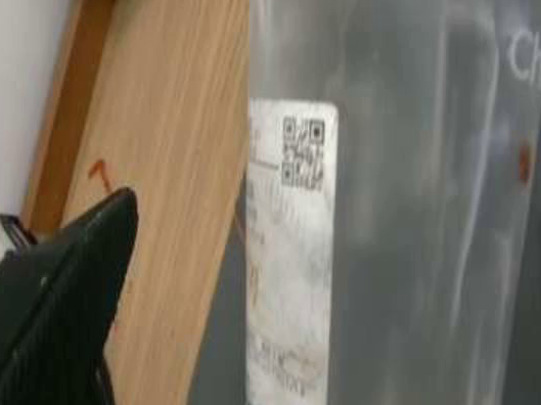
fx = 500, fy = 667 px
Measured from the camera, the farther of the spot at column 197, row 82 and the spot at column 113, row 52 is the spot at column 113, row 52.
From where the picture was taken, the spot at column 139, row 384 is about 29.7cm away.
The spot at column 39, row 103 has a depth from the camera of 34.5cm.
